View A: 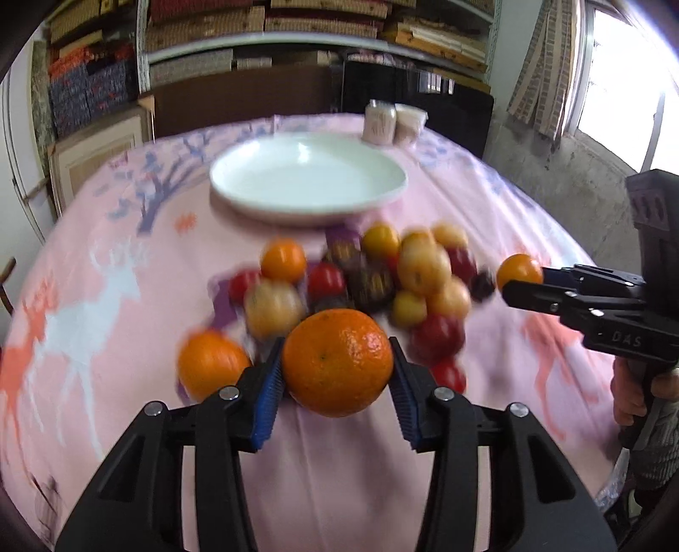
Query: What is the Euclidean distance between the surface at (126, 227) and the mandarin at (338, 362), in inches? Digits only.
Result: 13
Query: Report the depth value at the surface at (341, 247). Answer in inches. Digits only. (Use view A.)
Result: 9
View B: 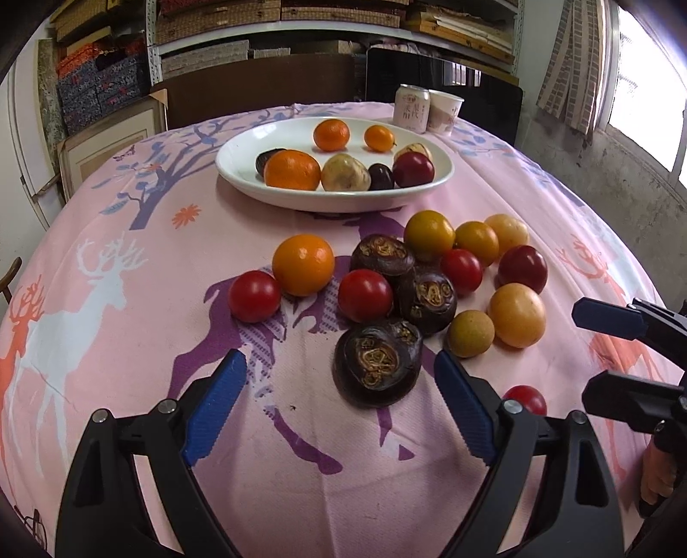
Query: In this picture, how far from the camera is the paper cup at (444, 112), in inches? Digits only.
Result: 15
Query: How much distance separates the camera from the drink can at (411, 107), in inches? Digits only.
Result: 15
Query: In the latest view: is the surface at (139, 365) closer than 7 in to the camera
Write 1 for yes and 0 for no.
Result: 1
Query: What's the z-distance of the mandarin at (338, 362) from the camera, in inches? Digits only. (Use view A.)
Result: 4
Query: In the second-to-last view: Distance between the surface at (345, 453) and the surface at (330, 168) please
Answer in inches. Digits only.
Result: 14
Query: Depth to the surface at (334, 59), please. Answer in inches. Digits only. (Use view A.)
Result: 38
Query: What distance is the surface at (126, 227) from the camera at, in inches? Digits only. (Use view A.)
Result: 10
